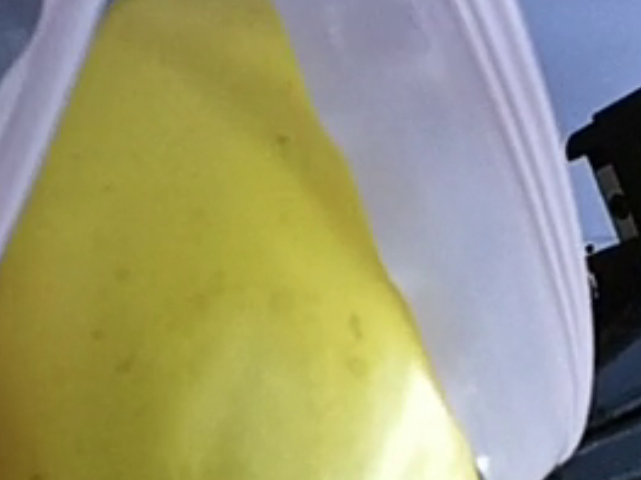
Q: the camera and the surface at [227, 476] more than 30 millimetres apart?
Options: No | Yes
A: Yes
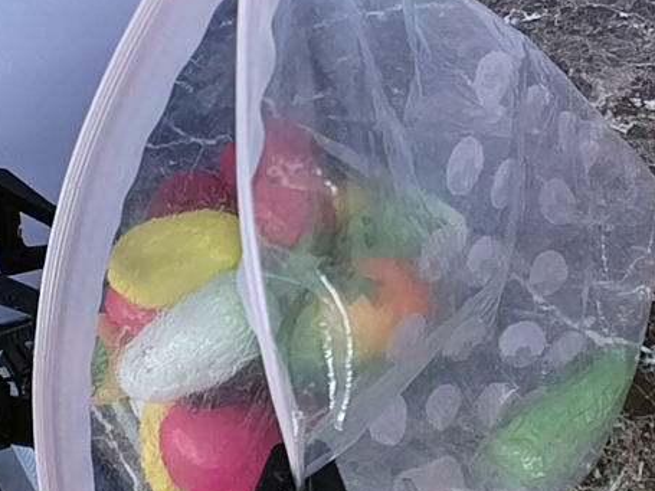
Q: the camera and the surface at [89, 77] more than 1000 millimetres apart?
Options: Yes | No
A: No
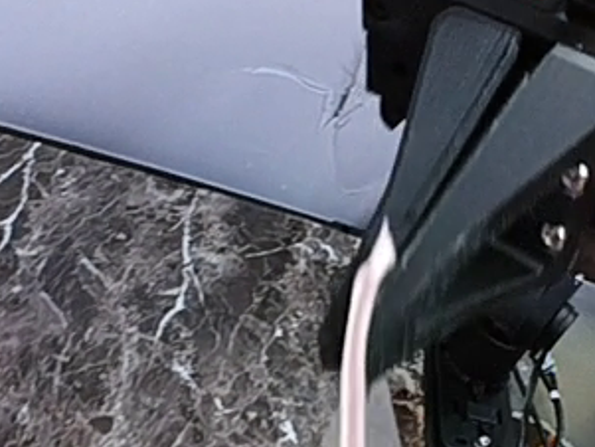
Q: the camera and the surface at [133, 38] more than 400 millimetres apart?
Options: No | Yes
A: Yes
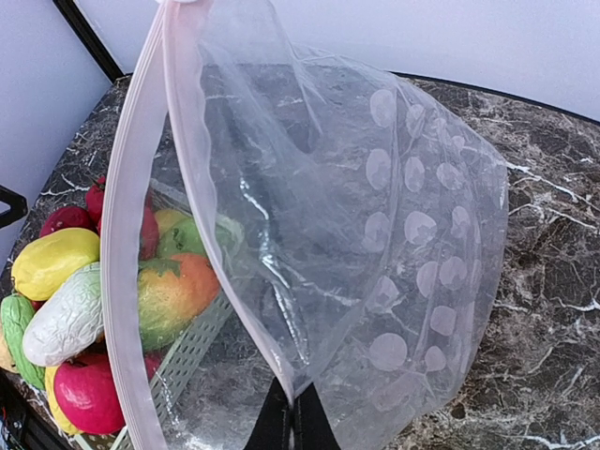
Q: the camera and the surface at [436, 437] more than 400 millimetres apart?
Options: Yes | No
A: No
